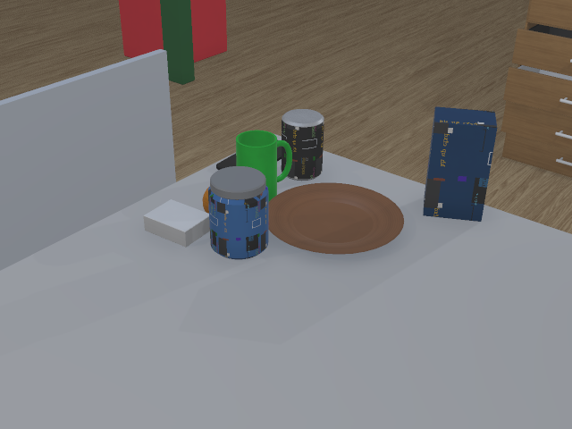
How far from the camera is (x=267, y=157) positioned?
3.859 feet

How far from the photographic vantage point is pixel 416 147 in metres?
2.989

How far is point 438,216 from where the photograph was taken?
1200 millimetres

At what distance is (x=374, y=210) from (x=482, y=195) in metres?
0.172

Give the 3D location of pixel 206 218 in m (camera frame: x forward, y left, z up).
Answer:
(1.137, 0.123, -0.006)

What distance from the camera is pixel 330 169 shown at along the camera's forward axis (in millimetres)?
1346

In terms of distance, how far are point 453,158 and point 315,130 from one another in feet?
0.812

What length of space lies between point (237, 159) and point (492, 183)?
5.719ft

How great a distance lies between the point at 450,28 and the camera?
14.658ft

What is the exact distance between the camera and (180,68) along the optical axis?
11.570 feet

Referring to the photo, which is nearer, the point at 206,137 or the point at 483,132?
the point at 483,132

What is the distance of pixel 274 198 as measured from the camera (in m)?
1.217

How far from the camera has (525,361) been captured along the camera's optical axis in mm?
902

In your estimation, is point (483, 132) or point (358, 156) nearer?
point (483, 132)

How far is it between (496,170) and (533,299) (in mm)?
1887

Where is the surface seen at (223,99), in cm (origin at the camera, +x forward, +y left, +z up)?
(341.2, 28.9, 53.4)

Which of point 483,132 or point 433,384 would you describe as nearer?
point 433,384
